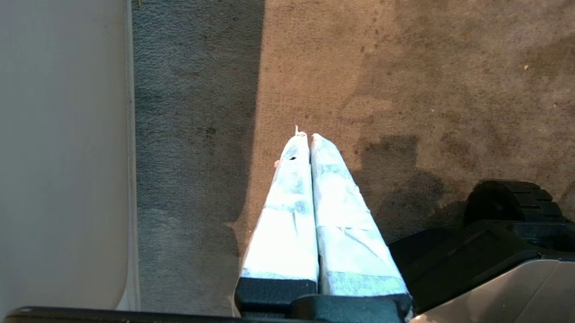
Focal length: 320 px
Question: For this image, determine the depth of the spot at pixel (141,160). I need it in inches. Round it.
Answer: 21 in

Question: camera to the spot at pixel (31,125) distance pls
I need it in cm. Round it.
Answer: 19 cm

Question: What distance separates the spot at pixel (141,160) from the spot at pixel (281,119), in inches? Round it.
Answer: 10 in

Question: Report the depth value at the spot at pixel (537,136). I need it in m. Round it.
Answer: 0.51 m

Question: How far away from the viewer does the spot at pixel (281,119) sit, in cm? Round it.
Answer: 51 cm

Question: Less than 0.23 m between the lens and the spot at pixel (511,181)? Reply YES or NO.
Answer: NO

